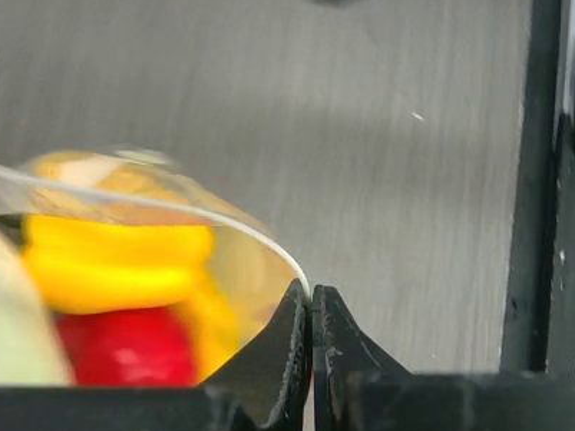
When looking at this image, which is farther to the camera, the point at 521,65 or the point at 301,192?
the point at 521,65

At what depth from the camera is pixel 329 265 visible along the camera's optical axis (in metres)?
0.423

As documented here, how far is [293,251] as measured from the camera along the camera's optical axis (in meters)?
0.420

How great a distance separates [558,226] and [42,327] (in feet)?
1.339

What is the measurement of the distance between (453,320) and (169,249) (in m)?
0.258

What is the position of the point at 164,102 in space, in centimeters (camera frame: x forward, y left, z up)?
(42.2, 9.0, 8.3)

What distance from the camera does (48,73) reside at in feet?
1.344

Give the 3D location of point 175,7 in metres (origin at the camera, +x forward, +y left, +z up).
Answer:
(0.436, 0.084, 0.158)

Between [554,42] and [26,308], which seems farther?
[554,42]

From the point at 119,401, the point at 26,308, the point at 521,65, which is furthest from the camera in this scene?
the point at 521,65

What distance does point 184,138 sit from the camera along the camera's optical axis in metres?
0.420

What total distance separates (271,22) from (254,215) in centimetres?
15.6

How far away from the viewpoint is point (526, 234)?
0.471 meters

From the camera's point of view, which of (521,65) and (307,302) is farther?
(521,65)

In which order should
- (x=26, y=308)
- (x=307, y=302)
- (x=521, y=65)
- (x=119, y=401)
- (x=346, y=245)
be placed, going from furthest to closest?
(x=521, y=65) → (x=346, y=245) → (x=26, y=308) → (x=307, y=302) → (x=119, y=401)

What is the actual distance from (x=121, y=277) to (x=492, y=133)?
0.341 m

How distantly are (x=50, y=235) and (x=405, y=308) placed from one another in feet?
0.885

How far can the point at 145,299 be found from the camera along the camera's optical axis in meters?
0.267

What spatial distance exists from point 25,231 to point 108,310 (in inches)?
1.99

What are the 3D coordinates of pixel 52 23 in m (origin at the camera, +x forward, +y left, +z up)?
(0.417, 0.168, 0.138)

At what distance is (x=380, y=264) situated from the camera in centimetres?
43.1

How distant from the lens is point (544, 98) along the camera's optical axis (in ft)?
1.632

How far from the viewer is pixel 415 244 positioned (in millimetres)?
440
